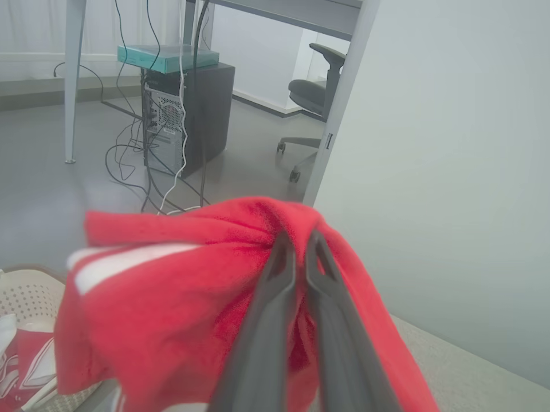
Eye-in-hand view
camera depth of the spot at (380,158) ... 2 feet.
depth order the computer tower at (191,114) vs the office chair at (310,91) - farther ... The office chair.
est. distance the office chair at (310,91) to the spot at (194,142) ... 2 feet.
depth to the spot at (194,142) ... 4 feet.
straight-line distance the spot at (254,125) to the computer tower at (191,114) ... 4 feet.
